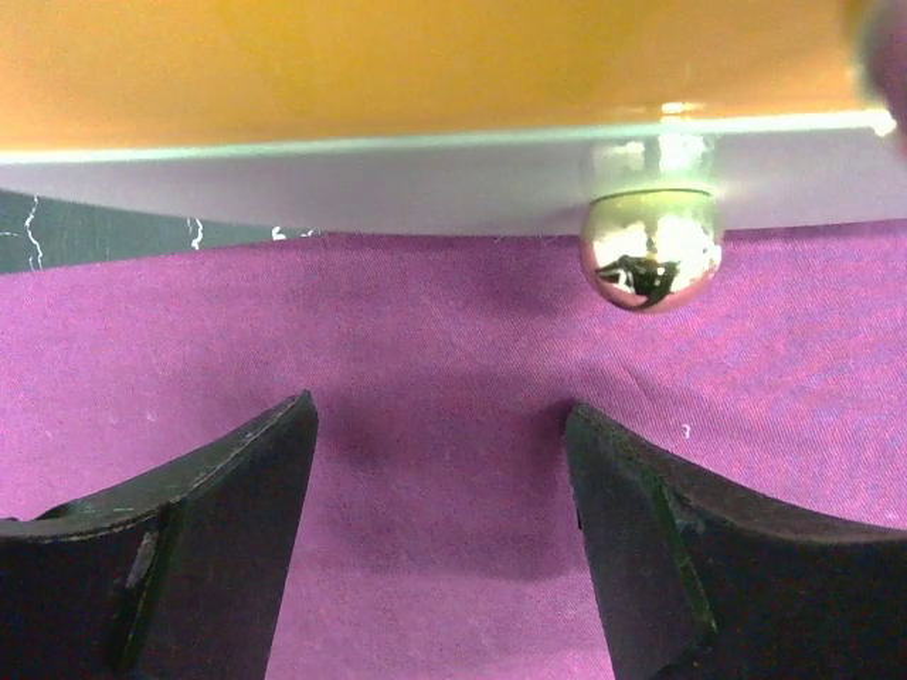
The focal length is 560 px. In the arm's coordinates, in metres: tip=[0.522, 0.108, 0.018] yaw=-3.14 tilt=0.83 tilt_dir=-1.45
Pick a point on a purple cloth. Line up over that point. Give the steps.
Purple cloth: pixel (442, 353)
Spot straight below the gripper: (440, 409)
Error right in the image ≈ 0.000 m
Error up in the image ≈ 0.016 m
Image right, in the arm's axes = (cos(yaw), sin(yaw)) = (cos(-3.14), sin(-3.14)) = (-1.000, -0.002)
Image up, in the arm's axes = (-sin(yaw), cos(yaw)) = (0.002, -1.000)
Move = error right × image right + error up × image up = 0.000 × (-1.000, -0.002) + 0.016 × (0.002, -1.000) = (0.000, -0.016) m
Goal = tip + move = (0.522, 0.108) + (0.000, -0.016) = (0.522, 0.092) m
Distance to move = √(0.000² + (-0.016)²) = 0.016 m
Lined up before moving (within 0.02 m)? 0.016 < 0.02, so yes
